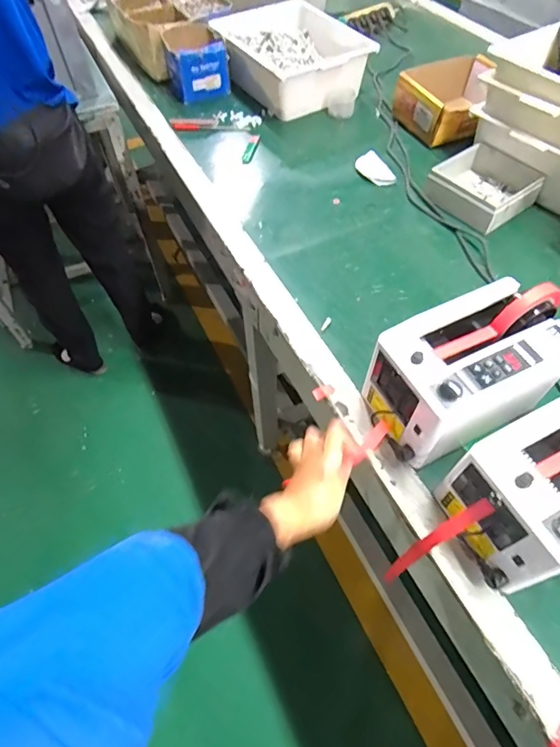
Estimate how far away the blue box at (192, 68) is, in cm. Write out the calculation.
Opposite edges: (195, 22), (195, 104)
Real size ≈ 21.5 cm
Size in the image = 104 - 22 = 82 px
Focal length ≈ 450 px
Depth = focal length × real size / size in the image = 450 × 21.5 / 82 = 118.0 cm
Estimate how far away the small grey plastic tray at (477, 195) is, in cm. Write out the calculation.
Opposite edges: (440, 163), (523, 211)
Real size ≈ 19.2 cm
Size in the image = √((523 - 440)² + (211 - 163)²) = 96 px
Depth = focal length × real size / size in the image = 450 × 19.2 / 96 = 90.0 cm
